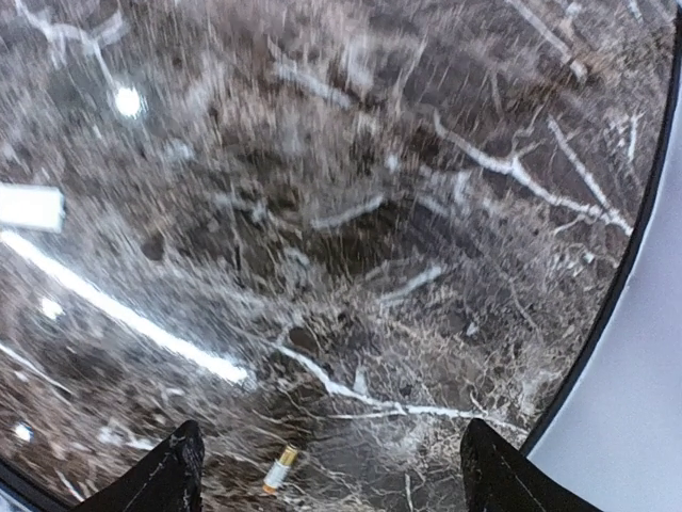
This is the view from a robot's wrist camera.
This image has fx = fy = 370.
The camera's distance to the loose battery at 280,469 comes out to twenty-one centimetres.
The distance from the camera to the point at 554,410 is twenty-four centimetres.
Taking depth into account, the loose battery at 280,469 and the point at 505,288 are nineteen centimetres apart.
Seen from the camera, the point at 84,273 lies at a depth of nineteen centimetres.
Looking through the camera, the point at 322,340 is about twenty centimetres away.
